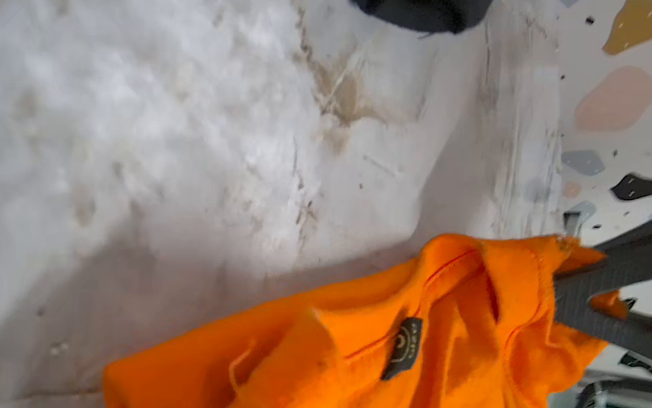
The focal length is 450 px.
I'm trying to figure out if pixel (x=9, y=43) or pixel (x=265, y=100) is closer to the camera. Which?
pixel (x=9, y=43)
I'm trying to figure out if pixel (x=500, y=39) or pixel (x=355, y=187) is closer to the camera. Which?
pixel (x=355, y=187)
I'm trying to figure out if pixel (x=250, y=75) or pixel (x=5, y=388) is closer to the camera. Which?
pixel (x=5, y=388)
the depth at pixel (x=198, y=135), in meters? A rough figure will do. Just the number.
0.09
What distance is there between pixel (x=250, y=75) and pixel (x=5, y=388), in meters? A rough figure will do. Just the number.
0.07
